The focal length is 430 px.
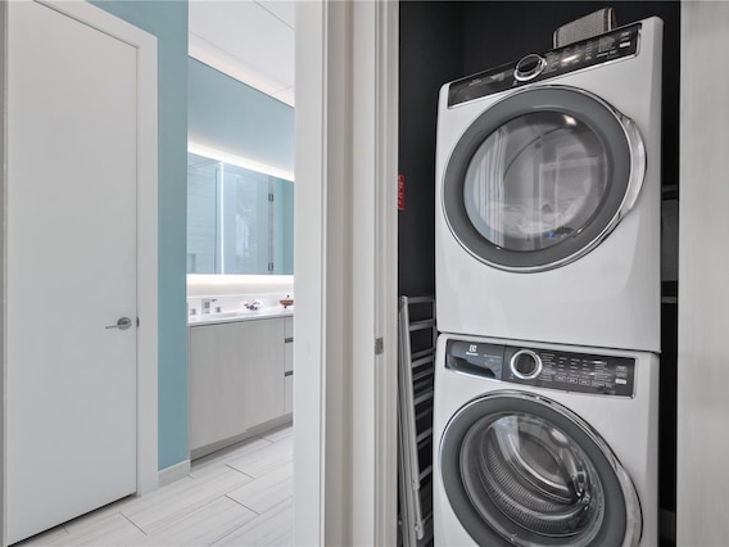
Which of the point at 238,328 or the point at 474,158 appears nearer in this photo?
the point at 474,158

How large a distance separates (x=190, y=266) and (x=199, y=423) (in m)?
1.06

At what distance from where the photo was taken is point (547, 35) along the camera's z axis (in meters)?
1.62

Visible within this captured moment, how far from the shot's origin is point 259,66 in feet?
10.1

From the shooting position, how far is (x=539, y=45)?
1643 millimetres

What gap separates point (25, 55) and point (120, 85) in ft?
1.14

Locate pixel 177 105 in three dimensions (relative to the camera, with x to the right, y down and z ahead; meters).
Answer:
(-0.93, -0.84, 2.18)

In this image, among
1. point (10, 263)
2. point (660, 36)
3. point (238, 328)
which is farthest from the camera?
point (238, 328)

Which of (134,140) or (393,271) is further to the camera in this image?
(134,140)

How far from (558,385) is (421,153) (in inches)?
34.5

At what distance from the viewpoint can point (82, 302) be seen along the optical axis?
5.95 ft

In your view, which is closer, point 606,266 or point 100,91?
point 606,266

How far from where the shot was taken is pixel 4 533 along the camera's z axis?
64cm

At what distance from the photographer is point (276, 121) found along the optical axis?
141 inches

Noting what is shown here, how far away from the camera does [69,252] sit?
1773 mm

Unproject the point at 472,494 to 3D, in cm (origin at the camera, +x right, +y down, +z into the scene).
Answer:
(30, 61, 118)

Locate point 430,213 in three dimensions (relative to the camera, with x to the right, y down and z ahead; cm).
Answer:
(24, -22, 159)

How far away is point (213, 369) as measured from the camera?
2.41 metres

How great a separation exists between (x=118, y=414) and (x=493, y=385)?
1.67 meters

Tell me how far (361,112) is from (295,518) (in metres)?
1.17

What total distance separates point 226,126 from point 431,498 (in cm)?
280

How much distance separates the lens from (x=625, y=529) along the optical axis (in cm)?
96

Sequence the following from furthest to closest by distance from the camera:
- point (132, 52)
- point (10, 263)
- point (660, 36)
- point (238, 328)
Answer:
point (238, 328) > point (132, 52) > point (10, 263) > point (660, 36)
